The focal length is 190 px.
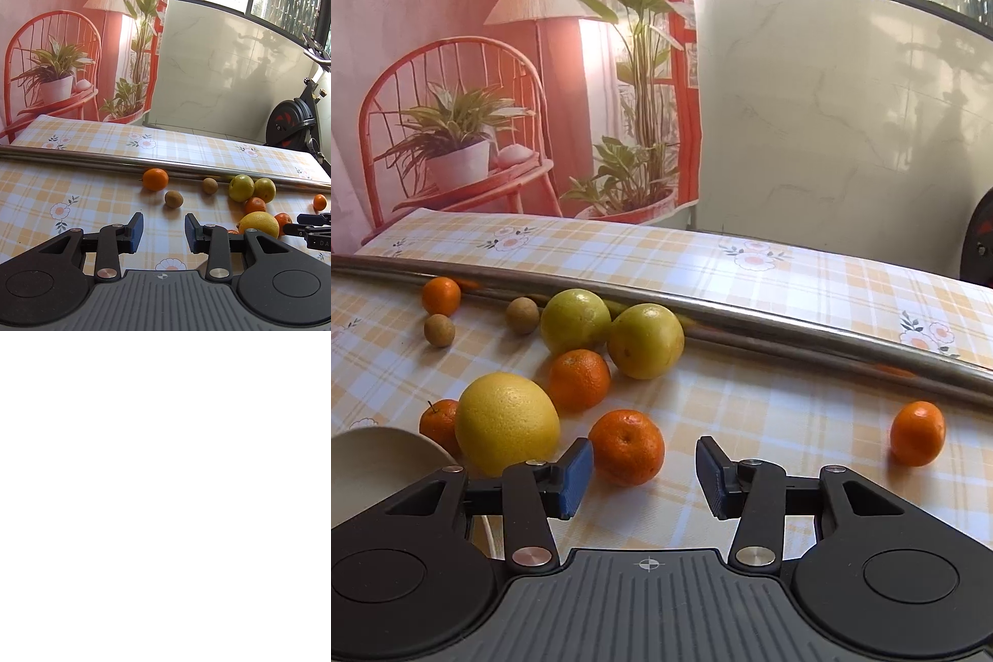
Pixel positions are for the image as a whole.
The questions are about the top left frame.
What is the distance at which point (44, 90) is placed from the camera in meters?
0.501

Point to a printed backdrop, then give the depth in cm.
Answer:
(52, 63), 47.5 cm

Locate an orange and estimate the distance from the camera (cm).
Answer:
(155, 179), 29.1 cm

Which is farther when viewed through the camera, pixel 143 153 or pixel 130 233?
pixel 143 153

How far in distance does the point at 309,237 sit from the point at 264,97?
4.851ft

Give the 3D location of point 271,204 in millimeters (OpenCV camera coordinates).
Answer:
(206, 74, 324)

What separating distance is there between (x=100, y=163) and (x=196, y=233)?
245 millimetres

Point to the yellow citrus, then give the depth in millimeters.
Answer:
(259,224), 224 millimeters

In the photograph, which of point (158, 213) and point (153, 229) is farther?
point (158, 213)

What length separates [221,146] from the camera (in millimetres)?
457

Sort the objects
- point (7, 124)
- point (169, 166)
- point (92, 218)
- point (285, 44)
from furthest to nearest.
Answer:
point (285, 44)
point (7, 124)
point (169, 166)
point (92, 218)

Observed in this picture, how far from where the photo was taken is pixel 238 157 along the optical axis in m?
0.429

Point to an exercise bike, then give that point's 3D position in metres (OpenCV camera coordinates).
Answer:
(291,122), at (0.861, -0.300, 1.073)

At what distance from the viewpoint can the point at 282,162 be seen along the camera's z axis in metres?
0.458

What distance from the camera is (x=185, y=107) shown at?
1385 mm

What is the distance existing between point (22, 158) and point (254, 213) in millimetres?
413

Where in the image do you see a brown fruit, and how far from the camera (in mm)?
(173, 199), 275 mm

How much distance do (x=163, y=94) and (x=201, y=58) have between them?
0.381 m

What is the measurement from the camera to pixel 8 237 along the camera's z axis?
0.185m

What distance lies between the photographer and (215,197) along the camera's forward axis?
319 millimetres

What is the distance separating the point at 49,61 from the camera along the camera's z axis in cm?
46.2

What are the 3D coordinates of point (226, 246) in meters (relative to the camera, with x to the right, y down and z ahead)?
(0.028, 0.036, 0.078)
